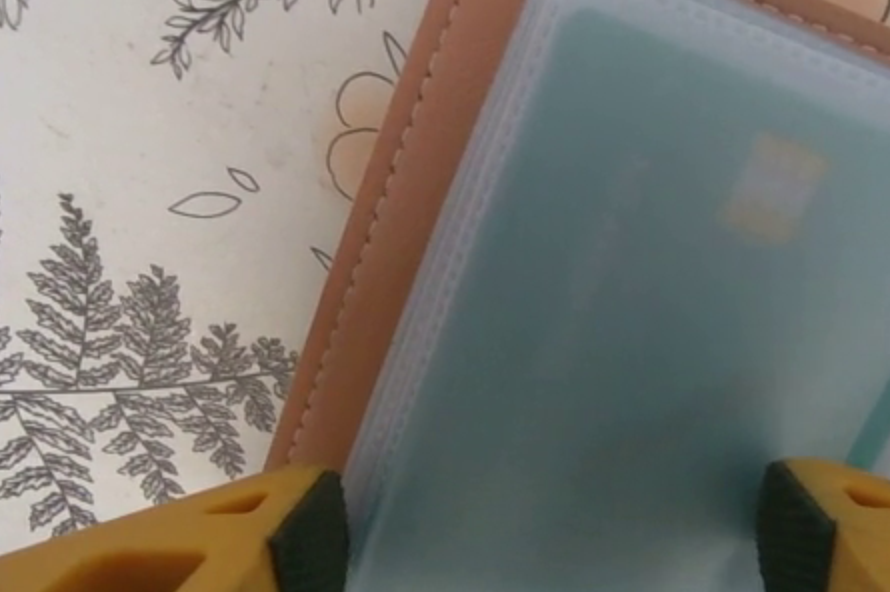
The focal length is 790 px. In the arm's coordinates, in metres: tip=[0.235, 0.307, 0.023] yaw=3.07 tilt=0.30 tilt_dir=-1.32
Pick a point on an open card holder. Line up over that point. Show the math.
Open card holder: at (399, 157)
Spot straight below the gripper: (555, 501)
Error right in the picture ≈ -0.019 m
Error up in the picture ≈ 0.041 m
Picture right, in the arm's axes = (cos(yaw), sin(yaw)) = (cos(3.07), sin(3.07)) = (-0.997, 0.072)
Picture up, in the arm's axes = (-sin(yaw), cos(yaw)) = (-0.072, -0.997)
Move = error right · picture right + error up · picture up = -0.019 · (-0.997, 0.072) + 0.041 · (-0.072, -0.997) = (0.016, -0.042) m
Target = tip + move = (0.235, 0.307) + (0.016, -0.042) = (0.251, 0.265) m
Distance to move = √(0.016² + (-0.042)²) = 0.045 m
Lined up already (within 0.02 m)? 0.045 ≥ 0.02, so no
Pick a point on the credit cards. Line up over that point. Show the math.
Credit cards: at (709, 257)
Spot straight below the gripper: (555, 501)
Error right in the picture ≈ 0.018 m
Error up in the picture ≈ 0.030 m
Picture right, in the arm's axes = (cos(yaw), sin(yaw)) = (cos(3.07), sin(3.07)) = (-0.997, 0.072)
Picture up, in the arm's axes = (-sin(yaw), cos(yaw)) = (-0.072, -0.997)
Move = error right · picture right + error up · picture up = 0.018 · (-0.997, 0.072) + 0.030 · (-0.072, -0.997) = (-0.020, -0.029) m
Target = tip + move = (0.235, 0.307) + (-0.020, -0.029) = (0.215, 0.278) m
Distance to move = √((-0.020)² + (-0.029)²) = 0.035 m
Lined up already (within 0.02 m)? 0.035 ≥ 0.02, so no
